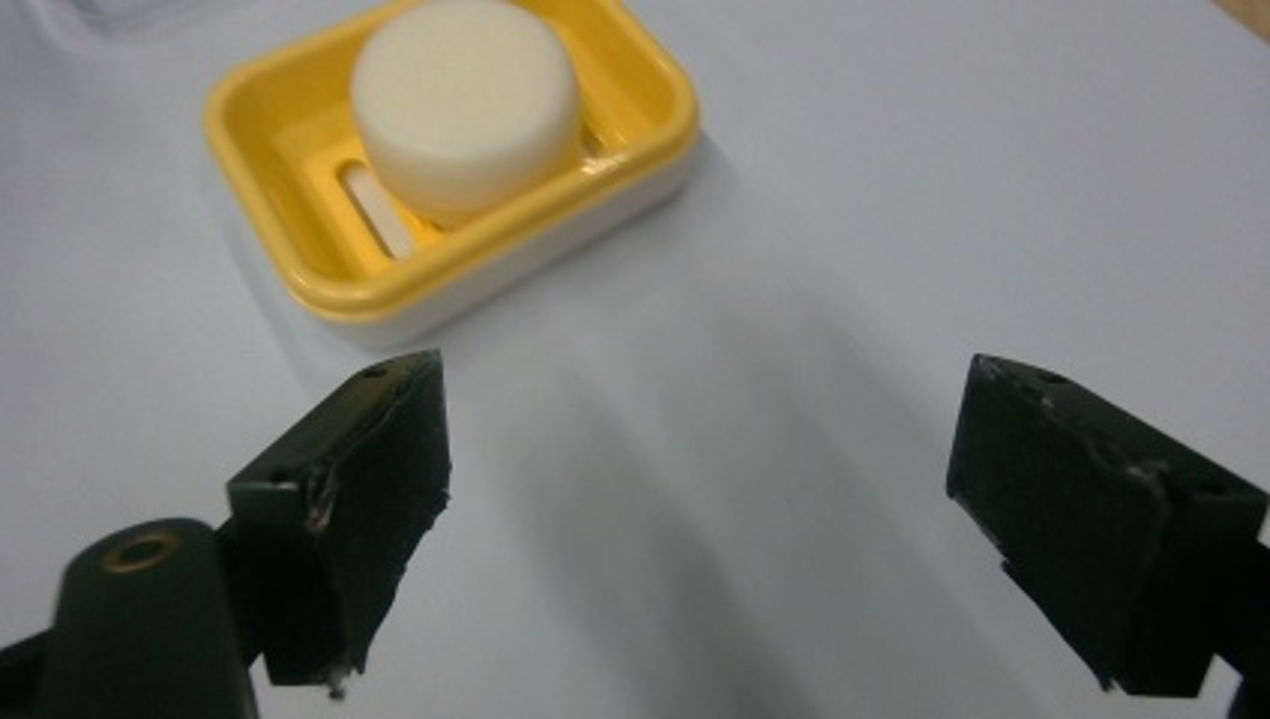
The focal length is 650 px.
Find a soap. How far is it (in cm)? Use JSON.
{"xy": [465, 100], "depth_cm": 17.5}
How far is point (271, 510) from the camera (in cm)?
6.1
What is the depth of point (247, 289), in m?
0.20
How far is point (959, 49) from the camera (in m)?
0.26
